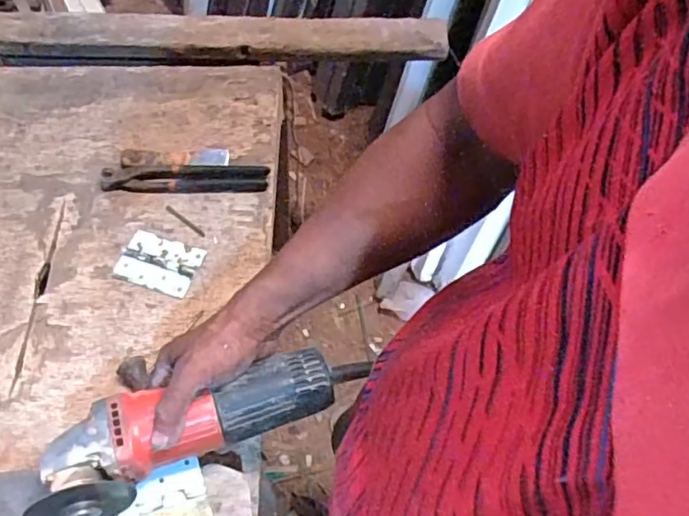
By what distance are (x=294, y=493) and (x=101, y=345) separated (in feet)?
2.12

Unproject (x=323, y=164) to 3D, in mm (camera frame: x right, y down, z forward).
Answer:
(-56, -232, 1474)

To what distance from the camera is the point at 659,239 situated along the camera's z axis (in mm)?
186

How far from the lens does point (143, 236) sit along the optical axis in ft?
2.35

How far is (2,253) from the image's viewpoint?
69.3 cm

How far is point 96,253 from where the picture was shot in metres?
0.70

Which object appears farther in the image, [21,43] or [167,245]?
[21,43]

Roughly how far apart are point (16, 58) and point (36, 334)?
0.52m

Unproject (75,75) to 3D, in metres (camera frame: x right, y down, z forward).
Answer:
(-0.413, -0.281, 0.865)

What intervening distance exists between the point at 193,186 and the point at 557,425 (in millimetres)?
626

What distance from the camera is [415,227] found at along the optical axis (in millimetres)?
444

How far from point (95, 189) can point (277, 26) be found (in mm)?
387

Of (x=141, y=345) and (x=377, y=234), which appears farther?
(x=141, y=345)

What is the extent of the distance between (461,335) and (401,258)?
19.6 centimetres

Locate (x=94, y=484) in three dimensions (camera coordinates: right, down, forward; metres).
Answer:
(-0.192, 0.174, 0.432)

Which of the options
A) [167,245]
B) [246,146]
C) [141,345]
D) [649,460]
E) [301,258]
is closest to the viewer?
[649,460]

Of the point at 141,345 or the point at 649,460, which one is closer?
the point at 649,460

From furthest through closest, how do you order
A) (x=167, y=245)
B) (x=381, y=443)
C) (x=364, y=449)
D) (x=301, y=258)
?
(x=167, y=245)
(x=301, y=258)
(x=364, y=449)
(x=381, y=443)

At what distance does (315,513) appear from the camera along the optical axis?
1133 millimetres

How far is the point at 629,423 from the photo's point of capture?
19.1 centimetres

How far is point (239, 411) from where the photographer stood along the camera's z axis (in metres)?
0.47

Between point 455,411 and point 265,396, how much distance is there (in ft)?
0.76

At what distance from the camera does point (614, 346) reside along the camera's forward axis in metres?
0.20
